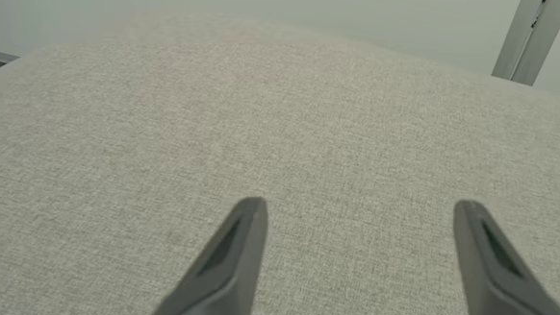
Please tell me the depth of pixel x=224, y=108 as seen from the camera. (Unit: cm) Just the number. 32.5
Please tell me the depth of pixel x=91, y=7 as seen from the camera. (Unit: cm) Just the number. 89.2
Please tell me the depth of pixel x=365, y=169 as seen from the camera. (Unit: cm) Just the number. 28.1
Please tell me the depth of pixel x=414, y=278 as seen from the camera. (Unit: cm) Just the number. 21.7
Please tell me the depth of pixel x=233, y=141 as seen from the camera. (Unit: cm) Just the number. 29.5
